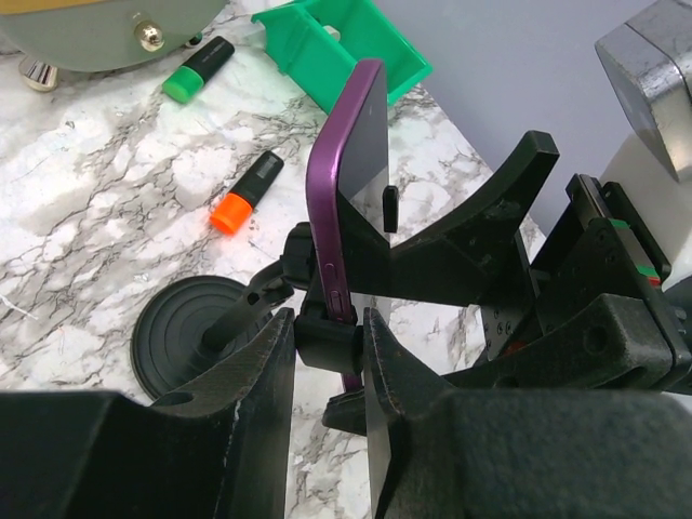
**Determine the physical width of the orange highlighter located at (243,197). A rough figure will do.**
About 0.03 m.

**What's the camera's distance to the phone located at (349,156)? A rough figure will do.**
About 0.12 m.

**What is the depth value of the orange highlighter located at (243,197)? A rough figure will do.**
About 0.39 m.

